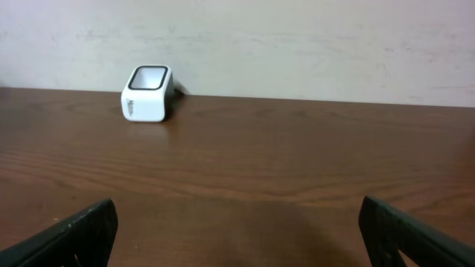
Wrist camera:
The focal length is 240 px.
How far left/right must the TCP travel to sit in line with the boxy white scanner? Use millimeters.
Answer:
Left: 174 mm.
